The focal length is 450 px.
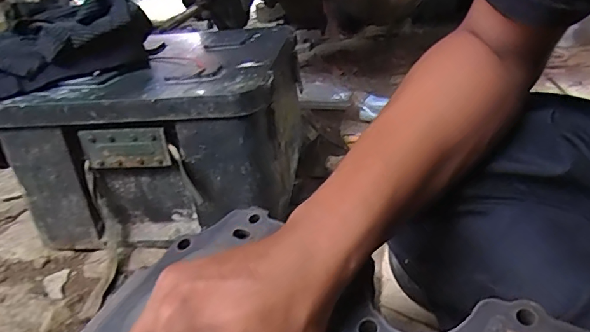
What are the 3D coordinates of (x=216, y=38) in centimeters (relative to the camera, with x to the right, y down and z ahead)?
(-13.8, -22.5, 79.7)

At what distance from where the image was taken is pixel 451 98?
0.335 meters

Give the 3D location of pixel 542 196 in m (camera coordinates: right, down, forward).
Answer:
(0.191, 0.024, 0.343)

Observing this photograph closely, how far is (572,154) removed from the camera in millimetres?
333

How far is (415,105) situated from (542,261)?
143 mm

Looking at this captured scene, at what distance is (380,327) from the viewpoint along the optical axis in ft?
0.919

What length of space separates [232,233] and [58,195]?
1.224ft

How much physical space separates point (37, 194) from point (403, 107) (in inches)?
21.07

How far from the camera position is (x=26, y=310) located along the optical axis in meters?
0.568

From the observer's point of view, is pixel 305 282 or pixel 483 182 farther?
pixel 483 182

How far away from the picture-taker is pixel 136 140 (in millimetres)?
579

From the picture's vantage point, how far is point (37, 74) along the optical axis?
1.994 feet

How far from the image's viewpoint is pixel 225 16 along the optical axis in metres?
1.129

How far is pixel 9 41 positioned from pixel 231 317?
1.924 feet

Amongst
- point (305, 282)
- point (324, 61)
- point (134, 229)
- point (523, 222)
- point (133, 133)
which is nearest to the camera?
point (305, 282)

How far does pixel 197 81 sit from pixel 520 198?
410mm

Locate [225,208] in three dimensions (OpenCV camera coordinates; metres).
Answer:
(-0.092, 0.056, 0.608)

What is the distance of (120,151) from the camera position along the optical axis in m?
0.590

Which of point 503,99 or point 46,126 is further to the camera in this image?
point 46,126

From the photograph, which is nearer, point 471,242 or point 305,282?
point 305,282

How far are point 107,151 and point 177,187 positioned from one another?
0.101m

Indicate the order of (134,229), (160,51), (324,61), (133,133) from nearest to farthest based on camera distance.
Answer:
(133,133), (134,229), (160,51), (324,61)

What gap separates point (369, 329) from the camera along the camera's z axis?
11.15 inches
